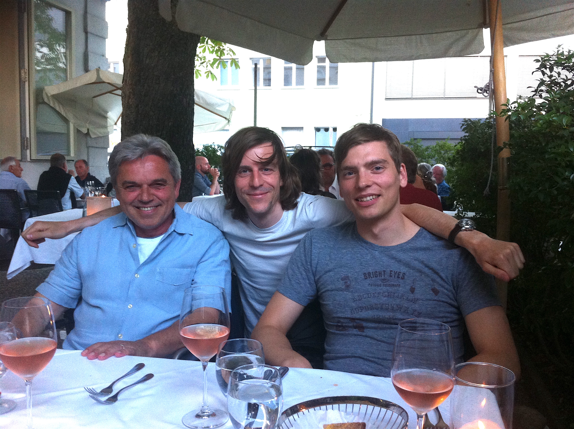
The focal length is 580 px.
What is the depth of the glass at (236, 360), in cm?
106.2
